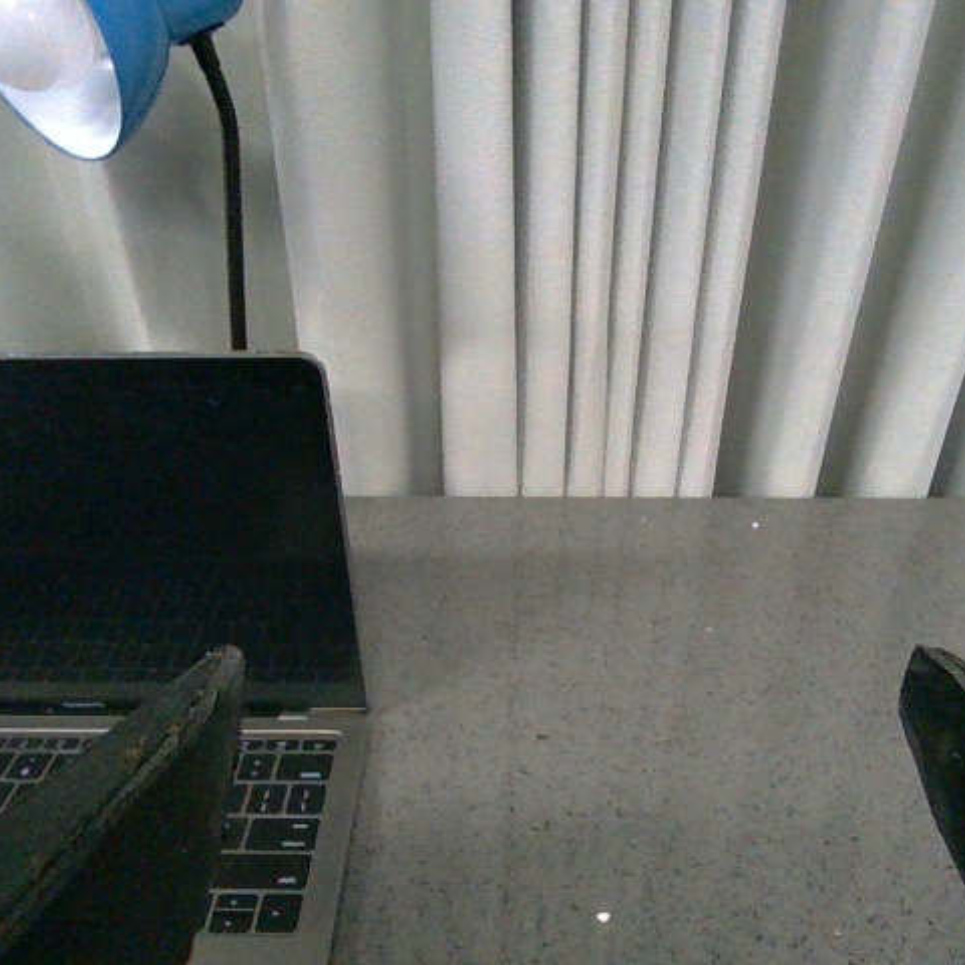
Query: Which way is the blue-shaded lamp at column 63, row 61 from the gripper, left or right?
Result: left
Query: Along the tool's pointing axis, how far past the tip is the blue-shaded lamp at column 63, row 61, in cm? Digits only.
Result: 32.3
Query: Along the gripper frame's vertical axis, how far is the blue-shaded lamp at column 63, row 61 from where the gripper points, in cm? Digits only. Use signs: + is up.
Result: 5.9
